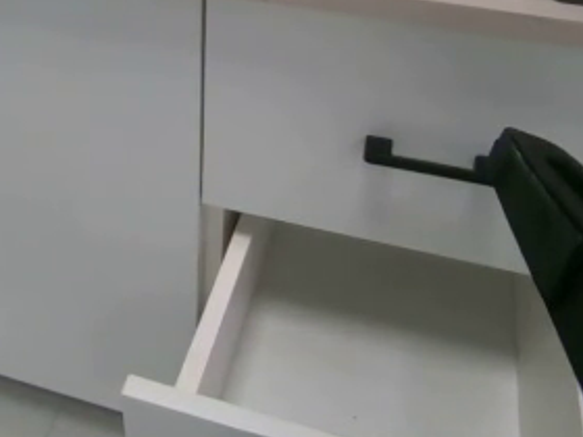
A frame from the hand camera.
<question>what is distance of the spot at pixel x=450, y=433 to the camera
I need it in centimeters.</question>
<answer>Close to 68.7 cm.</answer>
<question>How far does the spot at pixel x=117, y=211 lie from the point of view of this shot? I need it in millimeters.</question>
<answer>646 mm or so.</answer>
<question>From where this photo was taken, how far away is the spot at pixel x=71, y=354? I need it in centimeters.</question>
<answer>82.3 cm.</answer>
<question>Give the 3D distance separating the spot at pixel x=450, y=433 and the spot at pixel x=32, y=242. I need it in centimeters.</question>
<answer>Around 46.0 cm.</answer>
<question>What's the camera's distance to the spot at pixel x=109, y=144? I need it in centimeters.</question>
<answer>Looks like 59.3 cm.</answer>
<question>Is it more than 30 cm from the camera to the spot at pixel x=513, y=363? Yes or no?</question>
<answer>yes</answer>
